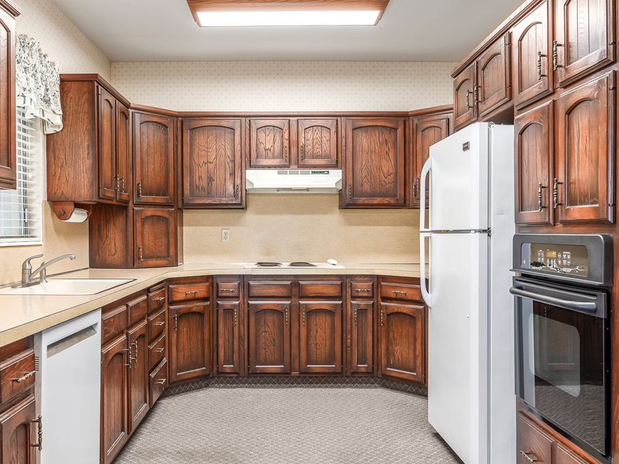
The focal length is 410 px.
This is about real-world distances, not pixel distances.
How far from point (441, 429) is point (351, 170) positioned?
2.14 m

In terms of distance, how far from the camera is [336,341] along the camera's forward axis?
3339 mm

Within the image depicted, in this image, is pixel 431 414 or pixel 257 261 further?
pixel 257 261

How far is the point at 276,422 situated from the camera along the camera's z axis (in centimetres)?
271

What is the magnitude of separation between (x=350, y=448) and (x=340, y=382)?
1.00 meters

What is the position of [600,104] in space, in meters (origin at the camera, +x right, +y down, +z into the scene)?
(0.97, -0.43, 1.36)

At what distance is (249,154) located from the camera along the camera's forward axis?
360 centimetres

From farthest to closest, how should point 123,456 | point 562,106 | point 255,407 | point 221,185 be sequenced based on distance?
point 221,185
point 255,407
point 123,456
point 562,106

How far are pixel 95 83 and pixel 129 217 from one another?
1.04 meters

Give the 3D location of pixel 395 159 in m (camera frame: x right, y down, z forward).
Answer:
(0.76, -0.64, 3.60)

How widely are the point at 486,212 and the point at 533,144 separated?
37cm

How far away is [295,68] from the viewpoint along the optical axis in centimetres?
389

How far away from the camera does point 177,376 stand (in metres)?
3.16

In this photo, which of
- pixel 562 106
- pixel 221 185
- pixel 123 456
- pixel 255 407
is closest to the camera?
pixel 562 106

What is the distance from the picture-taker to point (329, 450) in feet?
7.74

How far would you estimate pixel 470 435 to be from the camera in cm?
199

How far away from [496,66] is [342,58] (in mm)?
1995

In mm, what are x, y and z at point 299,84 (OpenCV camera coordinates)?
(-96, -1405, 3885)

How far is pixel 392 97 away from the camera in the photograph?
12.9 feet

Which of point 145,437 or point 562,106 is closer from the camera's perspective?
point 562,106

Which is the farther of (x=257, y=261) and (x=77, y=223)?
(x=257, y=261)

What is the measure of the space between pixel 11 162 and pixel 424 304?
2731 millimetres

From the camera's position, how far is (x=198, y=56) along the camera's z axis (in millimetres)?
3773
